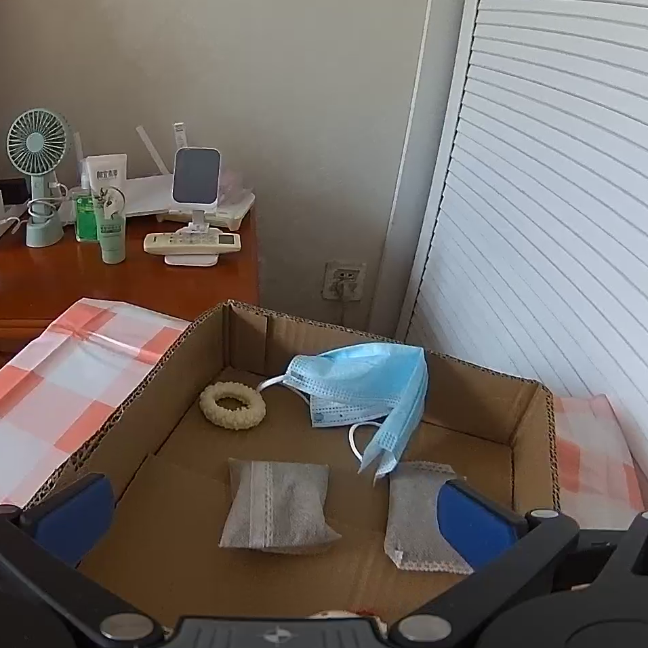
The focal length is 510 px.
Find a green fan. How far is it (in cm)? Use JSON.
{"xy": [40, 133], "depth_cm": 63.0}
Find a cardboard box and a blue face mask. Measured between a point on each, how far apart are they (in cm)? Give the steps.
Cardboard box: at (488, 423), depth ~ 36.0 cm
Blue face mask: at (371, 380), depth ~ 33.8 cm
Difference in the image plane ~ 10.3 cm
Depth difference = 36.0 - 33.8 = 2.2 cm
Straight-line distance = sqrt(difference in the image plane**2 + depth difference**2) = sqrt(10.3**2 + 2.2**2) = 10.5 cm
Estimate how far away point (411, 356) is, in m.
0.33
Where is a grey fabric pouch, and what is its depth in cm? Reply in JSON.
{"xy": [277, 512], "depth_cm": 26.9}
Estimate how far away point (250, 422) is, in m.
0.35
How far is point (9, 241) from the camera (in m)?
0.72
